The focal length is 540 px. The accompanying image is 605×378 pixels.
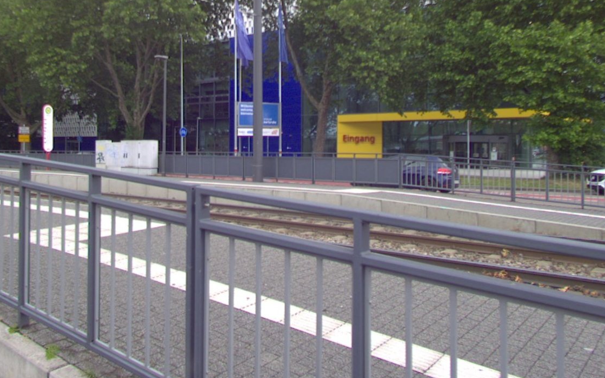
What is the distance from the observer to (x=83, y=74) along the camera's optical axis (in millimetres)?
35062

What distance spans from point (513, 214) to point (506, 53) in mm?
20769

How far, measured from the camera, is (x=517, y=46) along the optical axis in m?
28.2

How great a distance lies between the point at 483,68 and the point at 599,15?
6.42 metres

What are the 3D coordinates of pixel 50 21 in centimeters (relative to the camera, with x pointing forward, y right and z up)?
(3358, -1685, 1086)

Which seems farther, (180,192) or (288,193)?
(180,192)

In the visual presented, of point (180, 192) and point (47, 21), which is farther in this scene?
point (47, 21)

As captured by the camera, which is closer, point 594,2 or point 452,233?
point 452,233

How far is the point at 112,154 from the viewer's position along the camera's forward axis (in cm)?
2210

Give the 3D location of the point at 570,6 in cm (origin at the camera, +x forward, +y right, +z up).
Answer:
(2637, 1239, 831)

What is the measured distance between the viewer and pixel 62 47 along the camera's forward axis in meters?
36.1

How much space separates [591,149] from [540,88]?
3772 mm

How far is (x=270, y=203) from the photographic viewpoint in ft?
45.4

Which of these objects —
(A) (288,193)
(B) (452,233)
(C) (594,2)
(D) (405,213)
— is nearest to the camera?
(B) (452,233)

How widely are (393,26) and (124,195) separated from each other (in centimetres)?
1923

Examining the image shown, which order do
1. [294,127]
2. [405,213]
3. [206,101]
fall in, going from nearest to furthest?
[405,213] < [294,127] < [206,101]

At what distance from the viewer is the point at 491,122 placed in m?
32.8

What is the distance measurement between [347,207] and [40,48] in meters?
30.2

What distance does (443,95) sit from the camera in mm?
33852

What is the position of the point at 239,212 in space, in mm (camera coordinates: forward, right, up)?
(13249, -1549, -565)

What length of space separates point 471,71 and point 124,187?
22.7 m

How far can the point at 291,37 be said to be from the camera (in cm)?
3973

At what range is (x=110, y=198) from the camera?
16.4 meters
